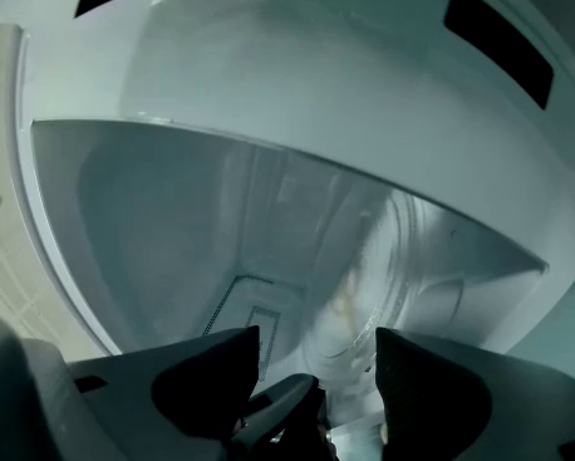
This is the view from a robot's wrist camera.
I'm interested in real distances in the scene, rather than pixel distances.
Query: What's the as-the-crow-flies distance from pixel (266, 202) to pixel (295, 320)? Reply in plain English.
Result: Straight-line distance, pixel (266, 202) to pixel (295, 320): 21.8 cm.
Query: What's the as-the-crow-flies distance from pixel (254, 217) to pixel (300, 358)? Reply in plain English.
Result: Straight-line distance, pixel (254, 217) to pixel (300, 358): 24.2 cm.
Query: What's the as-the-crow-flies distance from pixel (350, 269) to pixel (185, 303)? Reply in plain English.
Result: Straight-line distance, pixel (350, 269) to pixel (185, 303): 22.4 cm.
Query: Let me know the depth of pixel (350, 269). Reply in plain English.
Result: The distance from the camera to pixel (350, 269) is 20.5 cm.
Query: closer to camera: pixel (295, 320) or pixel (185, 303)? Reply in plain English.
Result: Of pixel (295, 320) and pixel (185, 303), the one in front from the camera's view is pixel (185, 303).
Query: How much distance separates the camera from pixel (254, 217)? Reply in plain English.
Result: The camera's distance to pixel (254, 217) comes out to 33.1 cm.
